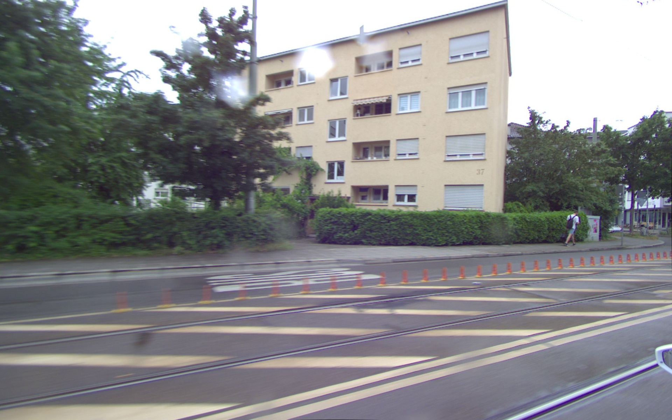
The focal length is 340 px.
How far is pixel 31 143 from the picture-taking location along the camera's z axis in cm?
1108

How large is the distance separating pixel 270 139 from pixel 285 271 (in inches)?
172

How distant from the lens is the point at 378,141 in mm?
23264

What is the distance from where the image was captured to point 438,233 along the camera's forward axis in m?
16.0

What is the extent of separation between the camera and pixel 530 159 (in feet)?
80.5

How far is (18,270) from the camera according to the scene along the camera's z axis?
767cm

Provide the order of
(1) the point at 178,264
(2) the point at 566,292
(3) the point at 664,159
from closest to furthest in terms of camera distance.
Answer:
(2) the point at 566,292 < (1) the point at 178,264 < (3) the point at 664,159

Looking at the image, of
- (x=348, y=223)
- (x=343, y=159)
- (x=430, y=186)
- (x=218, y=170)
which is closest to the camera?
(x=218, y=170)

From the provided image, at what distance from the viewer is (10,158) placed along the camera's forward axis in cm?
1229

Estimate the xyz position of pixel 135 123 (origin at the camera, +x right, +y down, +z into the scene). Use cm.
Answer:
(-622, -264, 1058)

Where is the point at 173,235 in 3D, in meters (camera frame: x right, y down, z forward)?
(-5.81, 0.78, 12.12)

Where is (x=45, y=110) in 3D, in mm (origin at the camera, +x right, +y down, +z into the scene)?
(-10293, -3435, 12088)

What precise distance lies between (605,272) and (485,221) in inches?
311

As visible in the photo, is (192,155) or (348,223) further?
(348,223)

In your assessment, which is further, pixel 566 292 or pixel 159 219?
pixel 159 219

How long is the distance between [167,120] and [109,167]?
29.0 feet

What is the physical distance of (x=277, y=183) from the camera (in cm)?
2566

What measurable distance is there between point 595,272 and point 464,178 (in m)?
11.1

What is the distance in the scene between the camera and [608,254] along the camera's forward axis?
44.3 feet

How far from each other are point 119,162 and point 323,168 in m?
12.0

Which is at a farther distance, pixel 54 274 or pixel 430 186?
pixel 430 186

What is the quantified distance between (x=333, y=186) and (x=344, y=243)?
8.66m

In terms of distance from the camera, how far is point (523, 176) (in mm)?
28851
